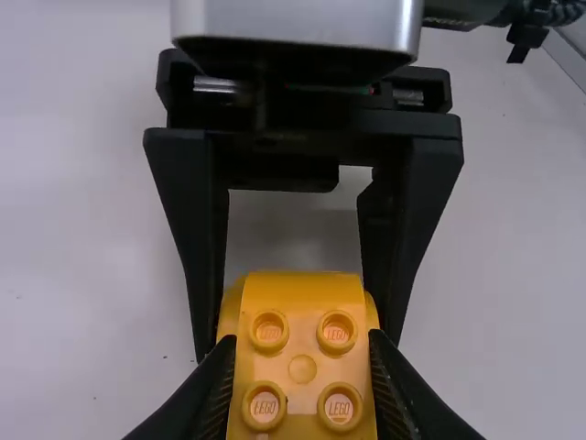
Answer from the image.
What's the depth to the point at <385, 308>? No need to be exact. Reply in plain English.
From the viewpoint of this photo, the point at <385, 308> is 5 in away.
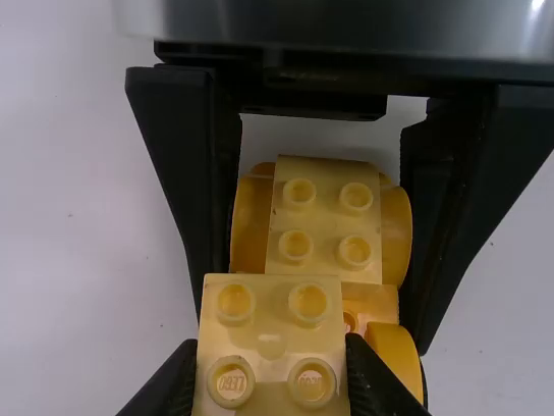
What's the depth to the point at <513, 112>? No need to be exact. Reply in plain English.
From the viewpoint of this photo, the point at <513, 112> is 3 in away.
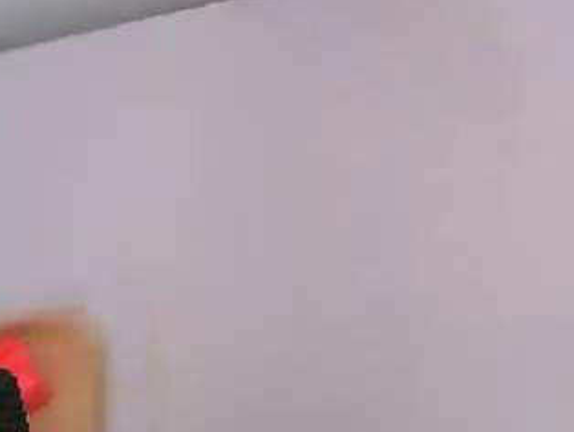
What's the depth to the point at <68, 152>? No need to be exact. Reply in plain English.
From the viewpoint of this photo, the point at <68, 152> is 16 in away.
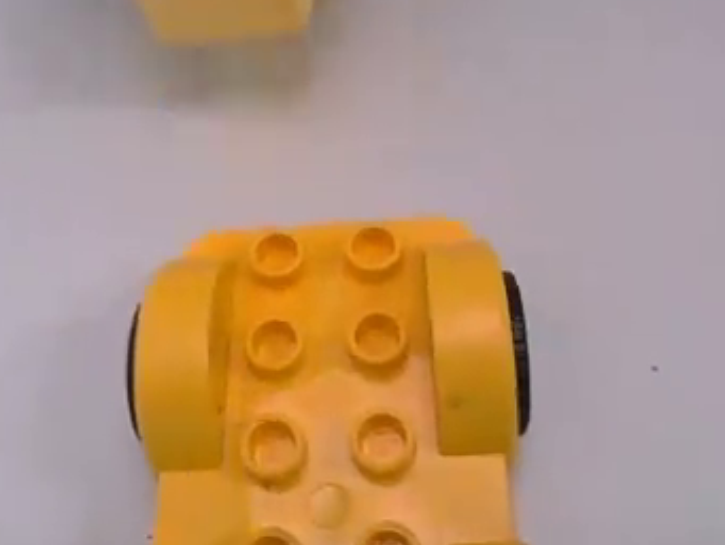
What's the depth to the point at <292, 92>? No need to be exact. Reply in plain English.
From the viewpoint of this photo, the point at <292, 92> is 7 in away.
